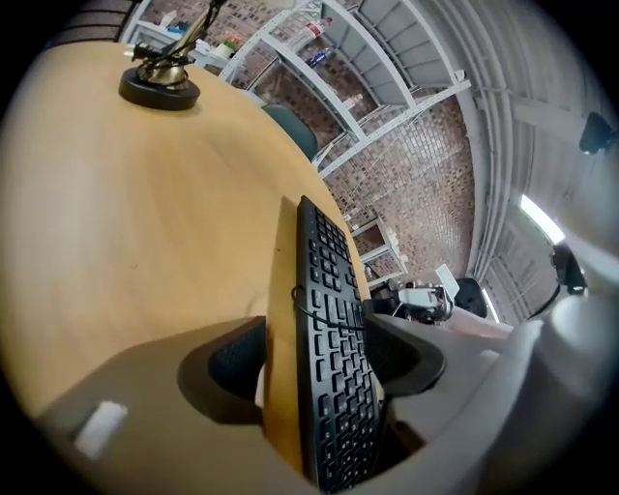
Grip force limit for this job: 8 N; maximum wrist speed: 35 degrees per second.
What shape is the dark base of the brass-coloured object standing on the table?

The base is round, like a short disc.

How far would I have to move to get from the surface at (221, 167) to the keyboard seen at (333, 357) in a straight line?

approx. 23.6 cm

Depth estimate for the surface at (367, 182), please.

approx. 161.5 cm

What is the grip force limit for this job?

8 N

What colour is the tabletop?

Light yellowish brown

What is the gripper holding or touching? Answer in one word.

Keyboard

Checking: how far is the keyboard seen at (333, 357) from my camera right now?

approx. 11.3 cm

